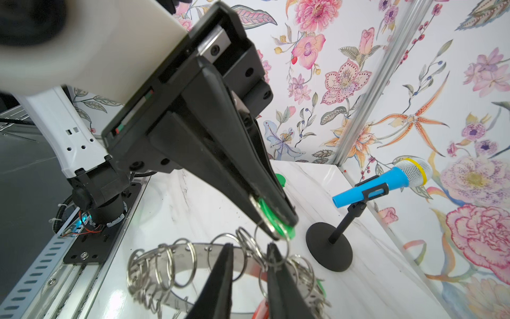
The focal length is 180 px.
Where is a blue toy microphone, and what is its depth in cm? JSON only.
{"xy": [328, 244], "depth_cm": 44.9}
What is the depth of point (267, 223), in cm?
8.0
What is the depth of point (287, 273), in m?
0.07
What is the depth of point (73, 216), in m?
0.41
